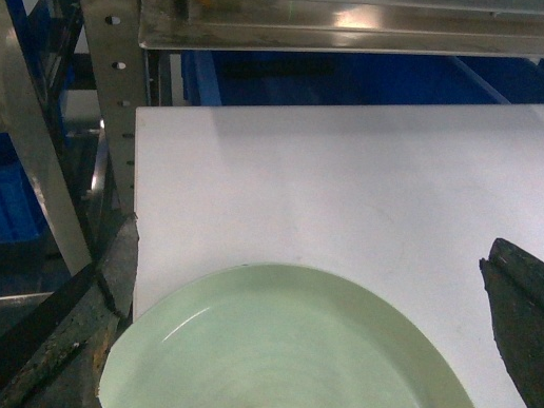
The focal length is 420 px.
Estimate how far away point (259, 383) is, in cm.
21.6
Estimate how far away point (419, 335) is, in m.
0.222
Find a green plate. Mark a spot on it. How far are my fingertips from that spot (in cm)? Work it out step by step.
Where the fingertips would meet: at (306, 261), depth ≈ 10.0 cm
Green plate: at (271, 346), depth ≈ 22.7 cm
Ahead = object depth - fingertip depth = 22.7 - 10.0 = 12.7 cm
Right of the fingertips ≈ -0.8 cm
Down from the fingertips ≈ 7.5 cm
Distance = √(ahead² + right² + down²) = √(12.7² + (-0.8)² + 7.5²) = 14.8 cm
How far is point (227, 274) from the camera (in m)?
0.227
